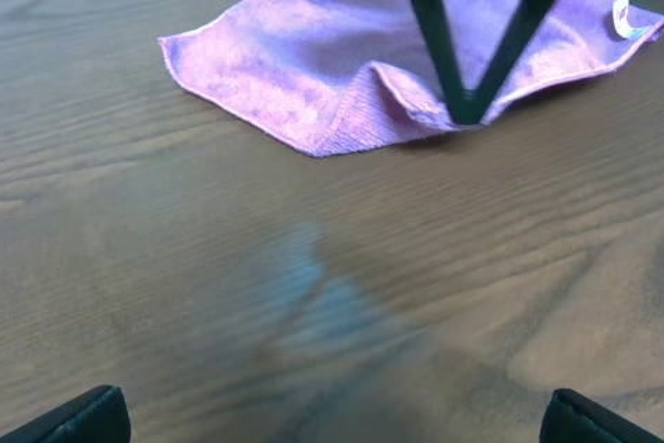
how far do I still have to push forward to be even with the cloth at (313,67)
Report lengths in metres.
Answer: 0.287m.
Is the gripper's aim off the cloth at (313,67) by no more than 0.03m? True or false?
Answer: False.
